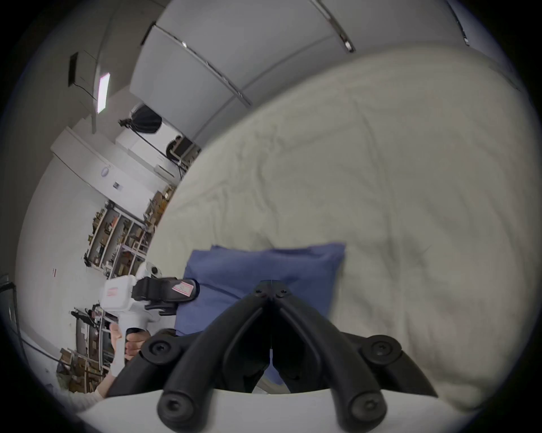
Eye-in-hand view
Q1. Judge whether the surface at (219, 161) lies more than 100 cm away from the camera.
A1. nope

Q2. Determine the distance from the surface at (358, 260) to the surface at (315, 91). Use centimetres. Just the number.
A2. 53.5

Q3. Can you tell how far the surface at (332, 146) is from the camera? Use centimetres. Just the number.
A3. 23.7

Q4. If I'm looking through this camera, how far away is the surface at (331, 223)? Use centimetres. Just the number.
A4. 17.9

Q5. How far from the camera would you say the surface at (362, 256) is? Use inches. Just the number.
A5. 5.5

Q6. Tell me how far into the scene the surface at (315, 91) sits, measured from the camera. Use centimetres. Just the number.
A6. 41.0

